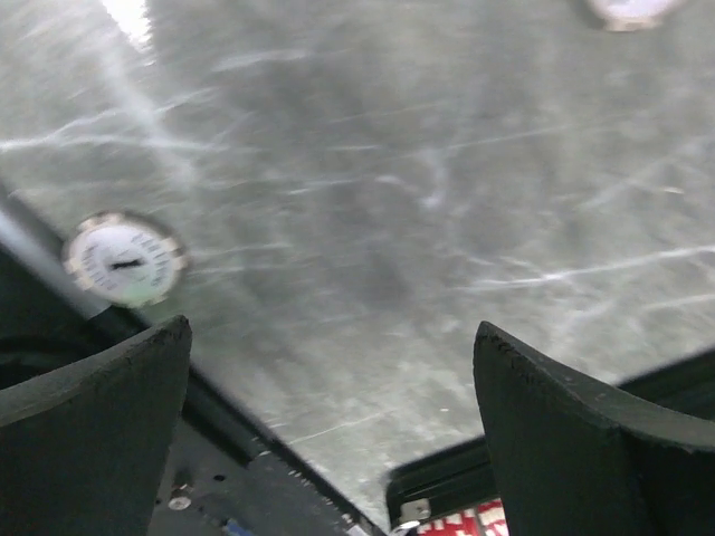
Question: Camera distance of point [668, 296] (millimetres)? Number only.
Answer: 217

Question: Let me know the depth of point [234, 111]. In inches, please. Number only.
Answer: 5.7

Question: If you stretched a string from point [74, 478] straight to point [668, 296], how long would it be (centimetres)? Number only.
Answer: 23.3

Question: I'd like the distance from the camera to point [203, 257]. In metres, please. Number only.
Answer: 0.176

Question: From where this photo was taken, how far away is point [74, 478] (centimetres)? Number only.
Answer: 8.4

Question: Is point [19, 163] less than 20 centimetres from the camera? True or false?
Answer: true

